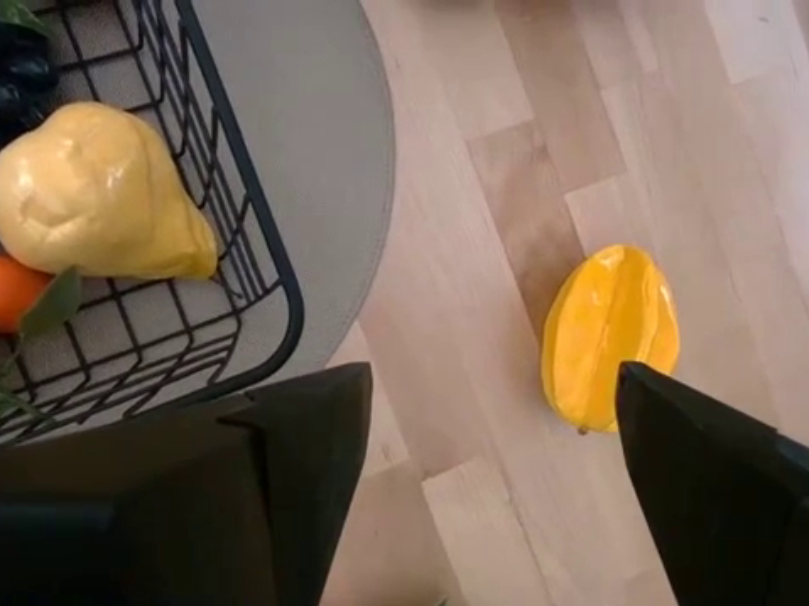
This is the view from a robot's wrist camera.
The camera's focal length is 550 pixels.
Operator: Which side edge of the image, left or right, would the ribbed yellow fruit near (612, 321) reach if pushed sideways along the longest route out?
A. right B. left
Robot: B
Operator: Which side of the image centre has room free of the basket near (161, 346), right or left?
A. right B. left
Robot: A
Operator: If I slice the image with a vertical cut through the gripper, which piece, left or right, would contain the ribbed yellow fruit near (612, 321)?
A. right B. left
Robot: A
